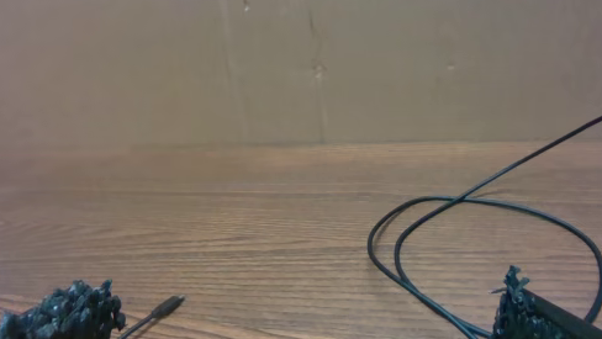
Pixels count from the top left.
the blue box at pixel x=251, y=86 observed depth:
Can't see any blue box.
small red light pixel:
No small red light in view.
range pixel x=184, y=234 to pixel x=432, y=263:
27.7 cm.
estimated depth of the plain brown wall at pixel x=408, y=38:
55.5 cm.
